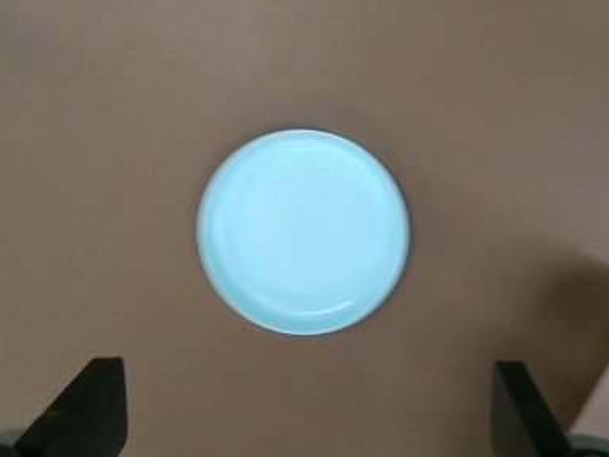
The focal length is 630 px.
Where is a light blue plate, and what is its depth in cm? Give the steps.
Position in the image: (304, 229)
Edge pixels: (198, 232), (408, 232)
Size in the image = 408 − 198 = 210 px
True size ≈ 19.2 cm
Depth = focal length × true size ÷ size in the image = 630 × 19.2 ÷ 210 = 57.6 cm
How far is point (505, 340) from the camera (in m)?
0.582
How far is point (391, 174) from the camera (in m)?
0.574
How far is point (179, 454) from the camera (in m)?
0.598
